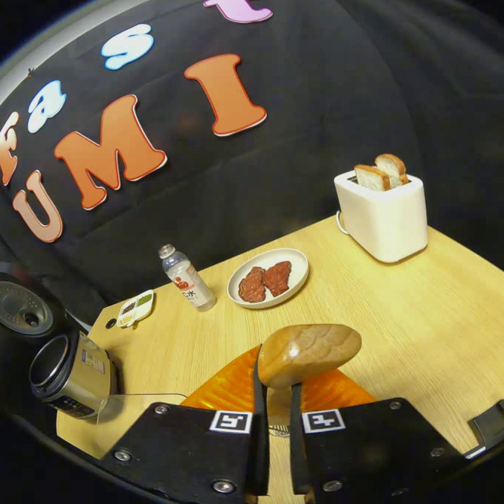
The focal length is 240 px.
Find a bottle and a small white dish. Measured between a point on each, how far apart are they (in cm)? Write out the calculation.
Bottle: pixel (178, 267), depth ≈ 50.1 cm
Small white dish: pixel (287, 253), depth ≈ 60.9 cm
Difference in the image plane ≈ 25.0 cm
Depth difference = 60.9 - 50.1 = 10.8 cm
Distance = √(difference in the image plane² + depth difference²) = √(25.0² + 10.8²) = 27.2 cm
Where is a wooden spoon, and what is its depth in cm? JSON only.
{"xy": [293, 363], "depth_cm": 7.9}
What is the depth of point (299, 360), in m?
0.078
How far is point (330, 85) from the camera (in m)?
0.562
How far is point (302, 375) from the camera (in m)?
0.085
